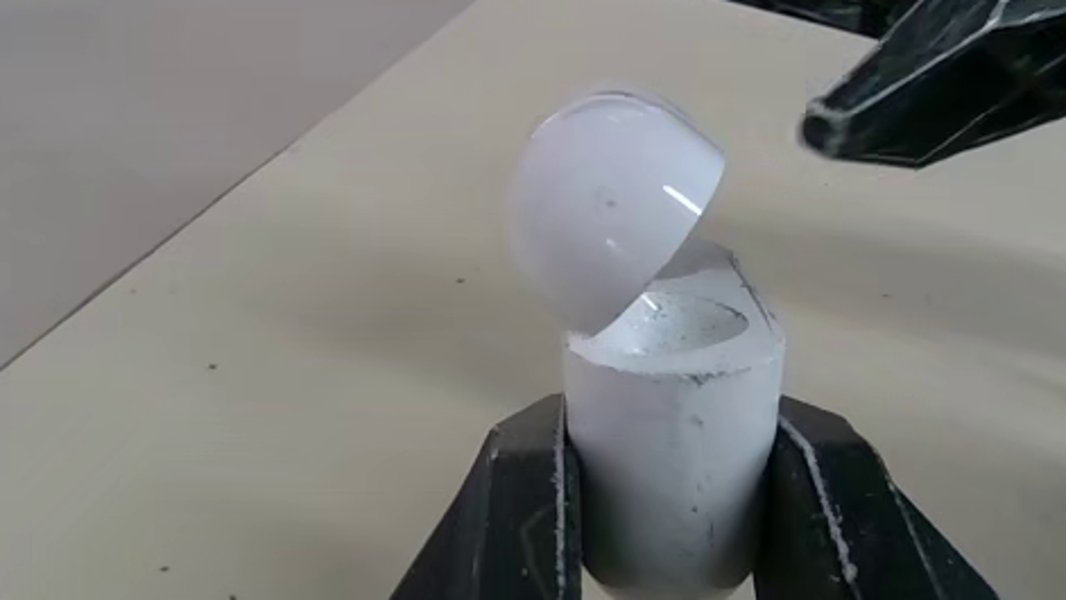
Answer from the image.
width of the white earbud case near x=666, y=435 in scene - 19 mm.
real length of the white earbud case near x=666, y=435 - 47 mm.
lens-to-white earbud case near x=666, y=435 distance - 75 mm.
